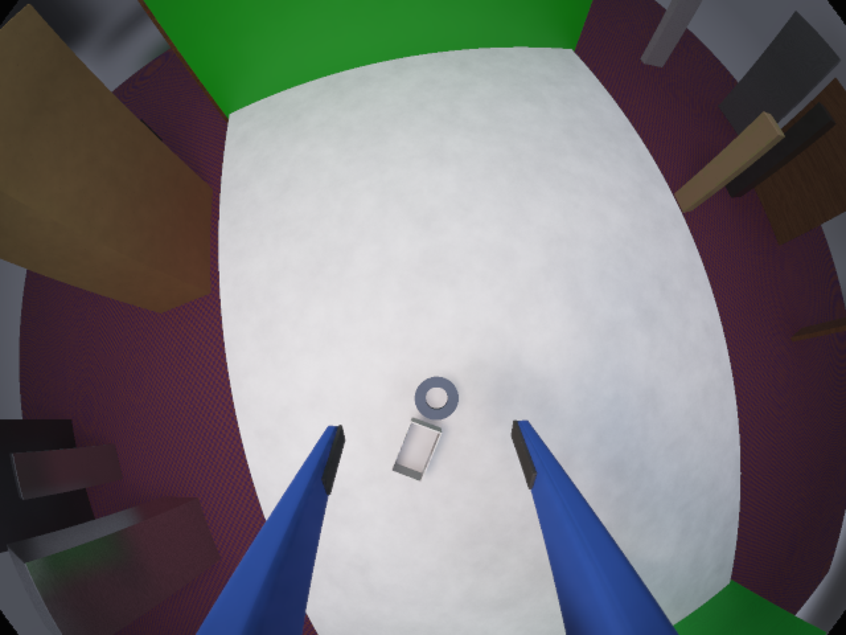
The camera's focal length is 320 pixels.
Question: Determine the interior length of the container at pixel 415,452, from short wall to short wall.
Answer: 7.4 centimeters

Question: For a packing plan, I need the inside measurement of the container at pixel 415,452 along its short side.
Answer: 4.2 centimeters

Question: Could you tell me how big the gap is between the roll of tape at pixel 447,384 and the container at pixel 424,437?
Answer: 0.9 centimeters

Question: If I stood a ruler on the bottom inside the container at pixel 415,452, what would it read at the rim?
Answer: 4.1 centimeters

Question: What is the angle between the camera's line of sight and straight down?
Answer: 11°

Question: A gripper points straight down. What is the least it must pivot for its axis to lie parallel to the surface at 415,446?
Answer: 90°

